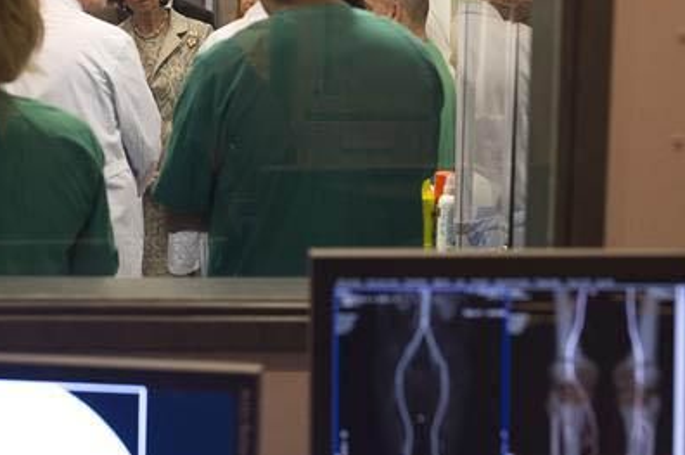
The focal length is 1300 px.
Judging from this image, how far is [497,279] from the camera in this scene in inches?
45.9

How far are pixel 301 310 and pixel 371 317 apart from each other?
1.04 ft

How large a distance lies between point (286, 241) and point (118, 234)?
2.14ft

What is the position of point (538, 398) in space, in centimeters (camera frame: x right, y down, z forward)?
(18, 15, 119)

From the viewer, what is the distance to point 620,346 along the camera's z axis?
1189mm

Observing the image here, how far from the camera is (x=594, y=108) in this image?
4.70 ft

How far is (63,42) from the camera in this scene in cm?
241

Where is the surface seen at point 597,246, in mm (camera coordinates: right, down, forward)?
(282, 21, 1472)

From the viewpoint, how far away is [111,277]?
1.66 metres

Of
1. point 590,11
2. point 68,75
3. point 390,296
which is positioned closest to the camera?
point 390,296

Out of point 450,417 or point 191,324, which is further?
point 191,324

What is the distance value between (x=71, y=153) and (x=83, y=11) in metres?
0.91

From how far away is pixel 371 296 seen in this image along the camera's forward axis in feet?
3.82

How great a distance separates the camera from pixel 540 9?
4.99ft

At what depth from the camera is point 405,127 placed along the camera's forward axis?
6.72 ft

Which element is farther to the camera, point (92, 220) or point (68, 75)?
point (68, 75)

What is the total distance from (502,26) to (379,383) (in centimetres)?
102

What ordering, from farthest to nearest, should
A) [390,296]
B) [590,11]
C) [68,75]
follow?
[68,75], [590,11], [390,296]

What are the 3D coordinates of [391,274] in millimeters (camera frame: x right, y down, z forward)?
(43, 41, 1157)

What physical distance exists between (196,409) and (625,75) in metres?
0.62

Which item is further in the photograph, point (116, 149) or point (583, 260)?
point (116, 149)

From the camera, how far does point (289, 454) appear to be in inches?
58.0

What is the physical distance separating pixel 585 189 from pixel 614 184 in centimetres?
4
